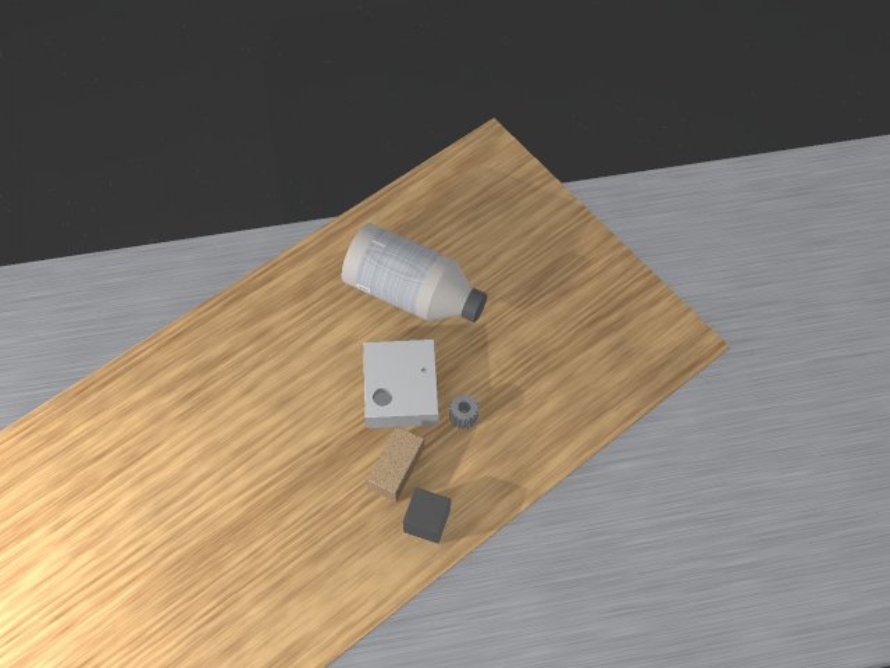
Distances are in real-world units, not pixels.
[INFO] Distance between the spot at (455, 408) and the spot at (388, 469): 85 mm
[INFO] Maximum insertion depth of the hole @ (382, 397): 9 mm
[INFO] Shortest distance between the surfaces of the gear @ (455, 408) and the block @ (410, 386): 11 mm
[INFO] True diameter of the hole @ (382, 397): 18 mm
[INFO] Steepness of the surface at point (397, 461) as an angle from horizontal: 0 degrees
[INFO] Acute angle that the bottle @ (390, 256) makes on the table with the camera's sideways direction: 27 degrees
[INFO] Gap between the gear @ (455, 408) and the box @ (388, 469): 35 mm
